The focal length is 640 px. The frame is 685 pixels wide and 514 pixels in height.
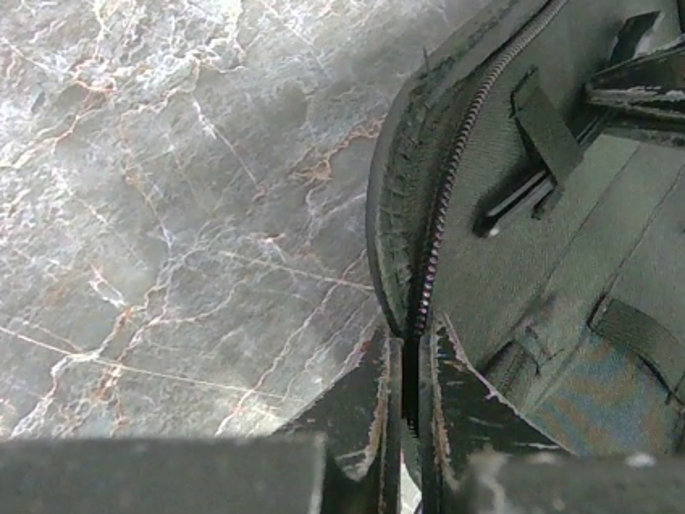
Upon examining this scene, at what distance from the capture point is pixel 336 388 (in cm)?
9.9

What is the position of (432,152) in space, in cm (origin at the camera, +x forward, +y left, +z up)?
(14.6, -2.1, 2.4)

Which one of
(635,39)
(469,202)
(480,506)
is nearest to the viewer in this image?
(480,506)

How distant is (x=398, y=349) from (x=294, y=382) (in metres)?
0.09

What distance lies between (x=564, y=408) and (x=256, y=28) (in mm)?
156

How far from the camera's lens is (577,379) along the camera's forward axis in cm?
20.6

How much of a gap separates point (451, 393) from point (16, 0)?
0.16m

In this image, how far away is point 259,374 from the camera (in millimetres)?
195

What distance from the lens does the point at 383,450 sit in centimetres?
7.7

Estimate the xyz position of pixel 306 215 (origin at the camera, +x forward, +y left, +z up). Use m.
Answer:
(0.200, 0.011, 0.013)

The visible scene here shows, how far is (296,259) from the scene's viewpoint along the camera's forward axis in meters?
0.20

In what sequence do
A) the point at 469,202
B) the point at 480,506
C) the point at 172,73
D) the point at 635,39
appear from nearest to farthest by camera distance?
1. the point at 480,506
2. the point at 469,202
3. the point at 172,73
4. the point at 635,39

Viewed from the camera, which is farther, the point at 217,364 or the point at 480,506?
the point at 217,364

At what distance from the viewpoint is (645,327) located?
222mm

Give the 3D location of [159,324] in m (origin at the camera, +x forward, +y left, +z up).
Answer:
(0.186, 0.051, -0.019)

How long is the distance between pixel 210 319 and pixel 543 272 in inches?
4.08

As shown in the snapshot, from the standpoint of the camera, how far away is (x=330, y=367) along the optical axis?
20.2 centimetres

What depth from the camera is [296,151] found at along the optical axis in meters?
0.20

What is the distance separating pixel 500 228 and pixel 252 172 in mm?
76

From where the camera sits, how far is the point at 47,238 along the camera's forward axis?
17.7cm

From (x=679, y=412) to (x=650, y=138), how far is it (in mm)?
112

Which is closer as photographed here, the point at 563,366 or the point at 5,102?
the point at 5,102

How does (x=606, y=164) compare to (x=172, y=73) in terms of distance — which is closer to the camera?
(x=172, y=73)
